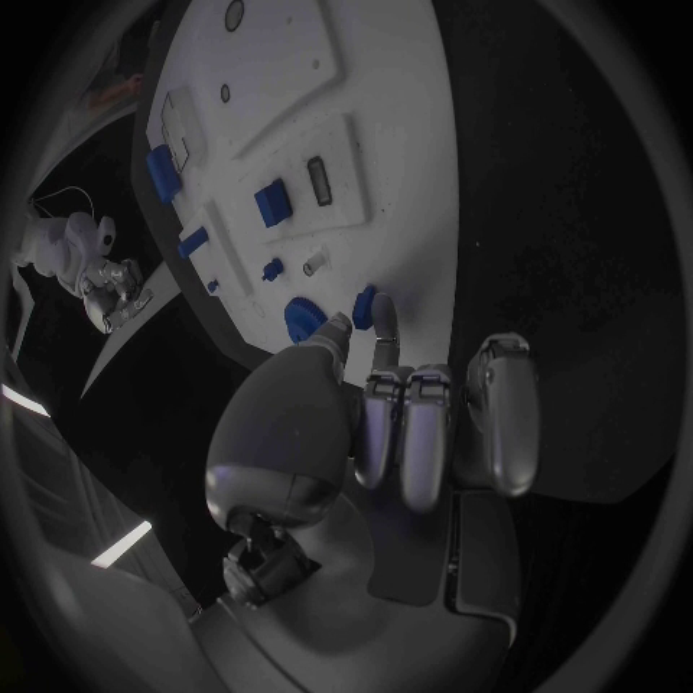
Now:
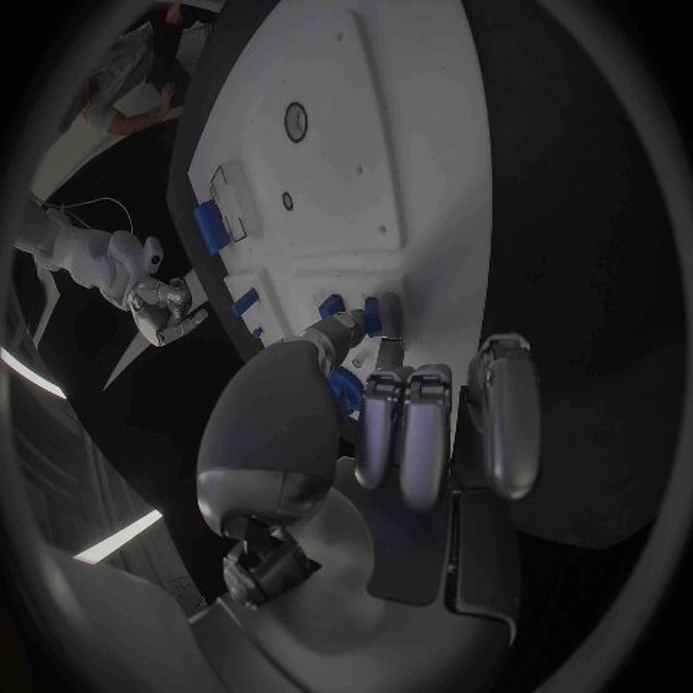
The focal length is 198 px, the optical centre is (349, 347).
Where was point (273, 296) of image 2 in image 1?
[222, 229]
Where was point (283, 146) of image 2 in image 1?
[223, 40]
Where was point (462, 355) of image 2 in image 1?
[442, 208]
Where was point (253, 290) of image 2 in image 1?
[202, 229]
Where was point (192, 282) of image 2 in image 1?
[164, 275]
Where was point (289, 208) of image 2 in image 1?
[227, 100]
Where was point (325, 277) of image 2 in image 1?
[264, 161]
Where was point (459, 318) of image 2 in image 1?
[428, 147]
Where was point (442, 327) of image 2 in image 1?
[408, 169]
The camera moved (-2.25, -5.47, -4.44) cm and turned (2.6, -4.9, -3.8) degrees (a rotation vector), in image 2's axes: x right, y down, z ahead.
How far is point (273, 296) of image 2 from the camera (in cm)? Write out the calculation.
Same point in image 1: (222, 229)
Lens distortion: too large to triangulate
Estimated depth ≈ 24.4 cm
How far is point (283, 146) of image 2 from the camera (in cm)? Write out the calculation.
Same point in image 1: (223, 40)
Lens distortion: too large to triangulate
Estimated depth ≈ 10.8 cm
